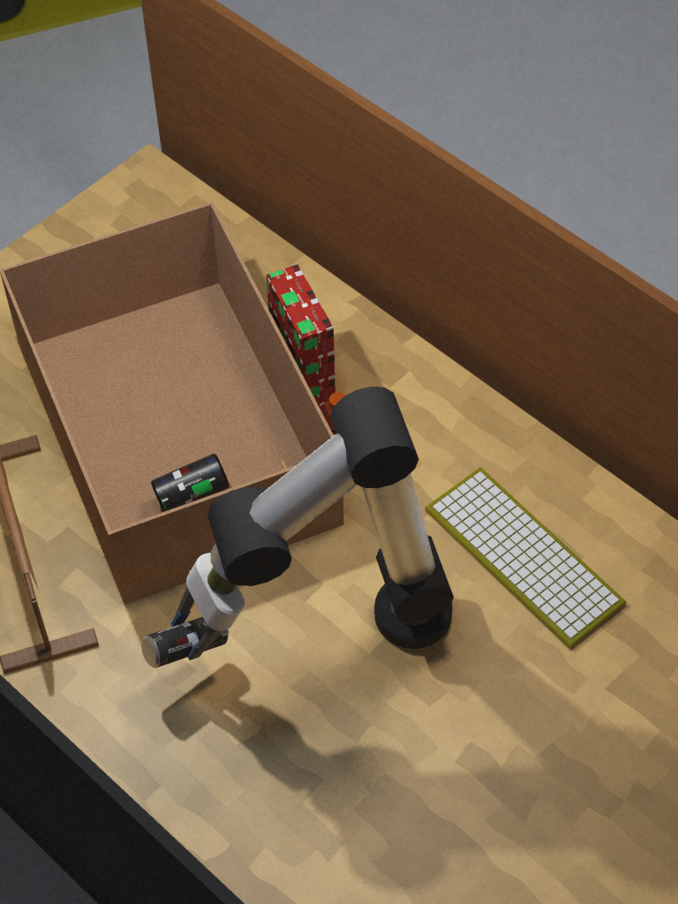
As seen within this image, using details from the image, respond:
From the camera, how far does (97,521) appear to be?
2.90 m

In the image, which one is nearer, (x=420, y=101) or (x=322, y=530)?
(x=322, y=530)

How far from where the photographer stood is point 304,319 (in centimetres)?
302.0

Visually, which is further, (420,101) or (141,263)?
(420,101)

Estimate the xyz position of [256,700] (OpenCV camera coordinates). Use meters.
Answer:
(-0.134, 0.402, 2.851)

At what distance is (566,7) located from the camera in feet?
15.62

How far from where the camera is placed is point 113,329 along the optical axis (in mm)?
3292

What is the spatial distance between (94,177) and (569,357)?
1803 mm

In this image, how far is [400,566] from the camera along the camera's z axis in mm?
2727

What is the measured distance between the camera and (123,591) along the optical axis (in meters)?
2.92

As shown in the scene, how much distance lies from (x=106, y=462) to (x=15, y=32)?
2.01 m

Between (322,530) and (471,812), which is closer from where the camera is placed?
(471,812)

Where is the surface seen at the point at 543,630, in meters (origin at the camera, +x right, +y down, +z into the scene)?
(0.338, 0.296, 2.916)

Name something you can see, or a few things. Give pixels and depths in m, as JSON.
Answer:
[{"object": "can", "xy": [176, 643], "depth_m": 2.752}]

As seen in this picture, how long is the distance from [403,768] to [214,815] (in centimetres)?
30.5

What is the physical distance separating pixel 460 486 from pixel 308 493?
2.099ft

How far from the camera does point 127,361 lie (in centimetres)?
324.8

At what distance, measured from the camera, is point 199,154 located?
3530mm
